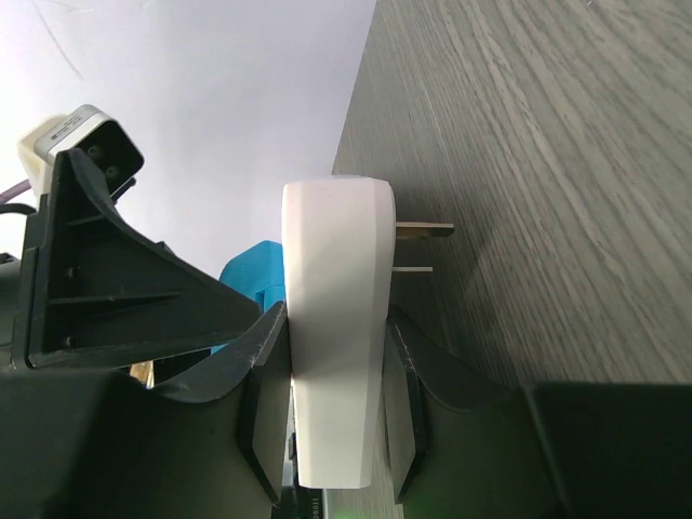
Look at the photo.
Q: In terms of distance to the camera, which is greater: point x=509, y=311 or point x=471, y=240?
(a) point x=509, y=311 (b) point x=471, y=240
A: (b)
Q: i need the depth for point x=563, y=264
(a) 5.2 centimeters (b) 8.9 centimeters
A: (b)
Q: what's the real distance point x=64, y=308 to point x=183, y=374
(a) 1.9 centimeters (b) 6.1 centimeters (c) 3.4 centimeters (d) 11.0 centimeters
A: (d)
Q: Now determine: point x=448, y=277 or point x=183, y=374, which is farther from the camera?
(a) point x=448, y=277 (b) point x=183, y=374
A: (a)
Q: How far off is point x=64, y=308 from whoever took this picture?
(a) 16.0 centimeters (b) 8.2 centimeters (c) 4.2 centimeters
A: (a)
